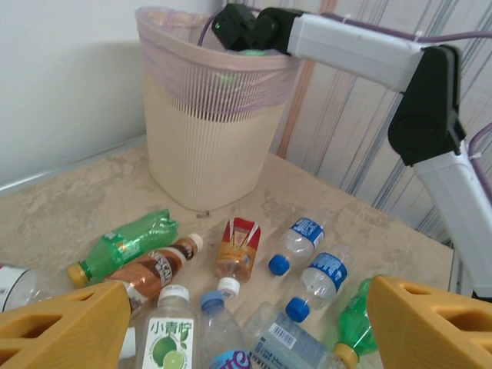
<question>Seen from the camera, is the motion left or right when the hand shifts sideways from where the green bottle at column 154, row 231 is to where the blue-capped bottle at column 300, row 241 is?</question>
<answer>Right</answer>
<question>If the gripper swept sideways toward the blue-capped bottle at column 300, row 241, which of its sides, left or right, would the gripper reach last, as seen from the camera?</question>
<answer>Right</answer>
